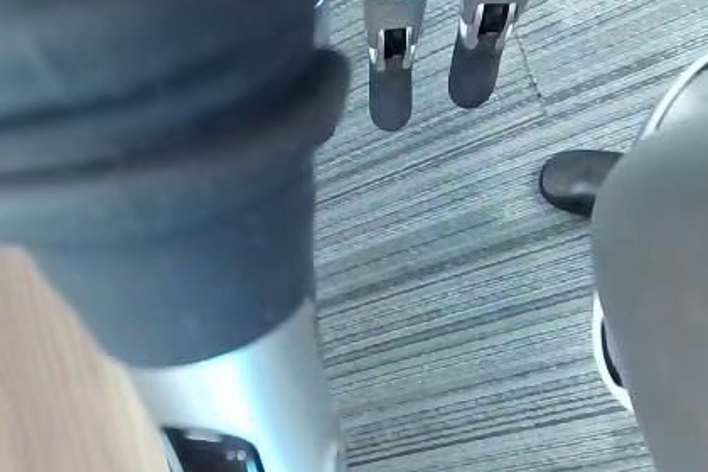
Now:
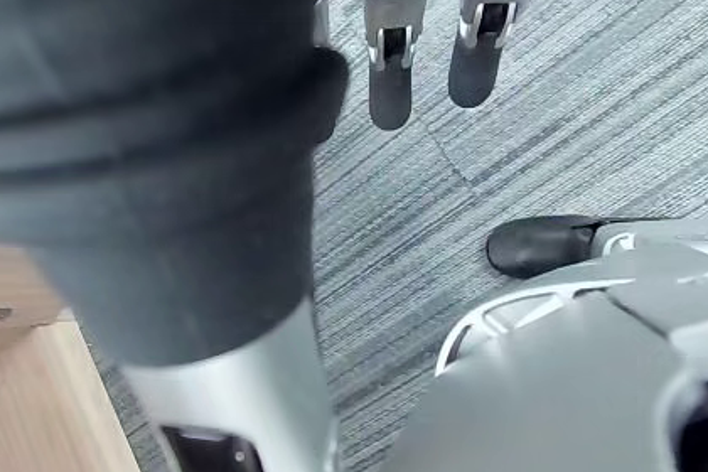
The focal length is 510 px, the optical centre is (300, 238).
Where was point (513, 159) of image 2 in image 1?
[597, 85]
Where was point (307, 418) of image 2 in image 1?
on the gripper
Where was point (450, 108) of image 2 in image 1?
[547, 15]
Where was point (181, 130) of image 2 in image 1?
on the gripper
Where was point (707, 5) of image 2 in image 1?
out of view
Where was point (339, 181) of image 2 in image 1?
hidden
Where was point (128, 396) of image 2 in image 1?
hidden
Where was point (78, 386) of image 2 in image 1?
hidden
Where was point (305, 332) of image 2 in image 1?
on the gripper
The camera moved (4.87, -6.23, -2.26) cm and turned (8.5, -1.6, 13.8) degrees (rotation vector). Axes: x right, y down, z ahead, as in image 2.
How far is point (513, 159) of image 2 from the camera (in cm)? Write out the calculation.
Match in image 1: (597, 85)
Lens distortion: small
Corrected for the turn = (597, 85) rotated by (-8.5, 1.6, -13.8) degrees = (568, 97)
Shift in y = 97 - 159 = -62 px
Pixels from centre = 97 - 238 = -141 px
Depth = (focal length * move down - pixels from centre * move ahead) / shift = (510 * (-6.23) - (-141) * (-2.26)) / (-62) = (-3177.3 - 318.66) / (-62) = -3495.96 / (-62) = 56.4 cm
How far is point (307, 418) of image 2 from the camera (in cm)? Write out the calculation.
Match in image 1: it moves with the camera, so can't triangulate
Depth by eye ≈ 6.8 cm
